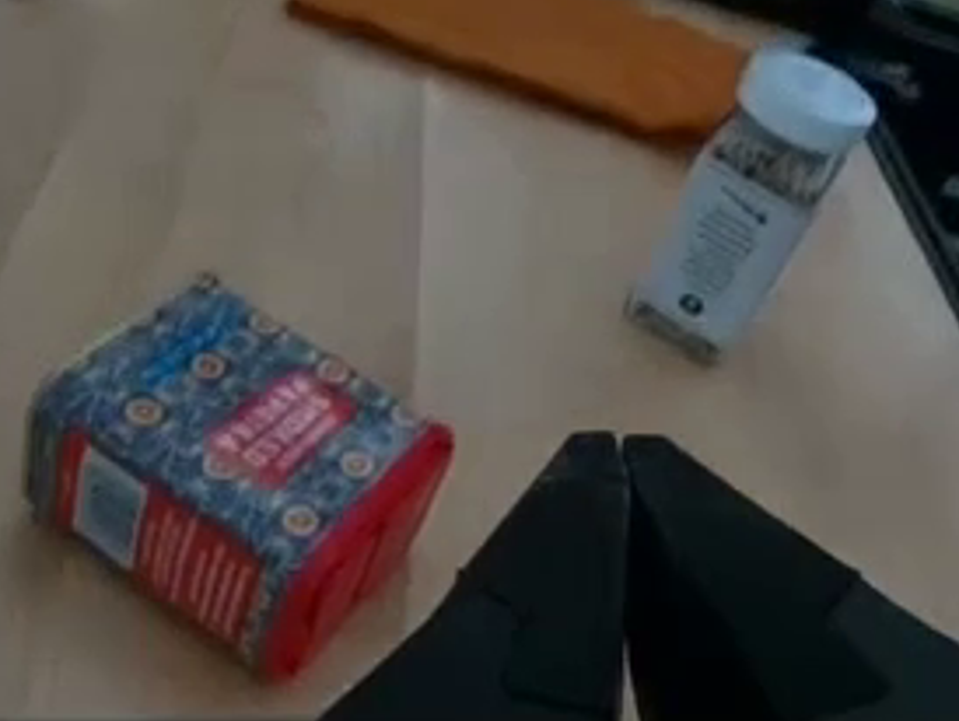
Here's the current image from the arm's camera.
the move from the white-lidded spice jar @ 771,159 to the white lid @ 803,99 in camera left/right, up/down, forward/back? 0.3 inches right, then 0.7 inches up, then 0.4 inches back
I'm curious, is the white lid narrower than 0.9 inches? no
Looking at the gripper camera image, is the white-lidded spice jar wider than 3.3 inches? no
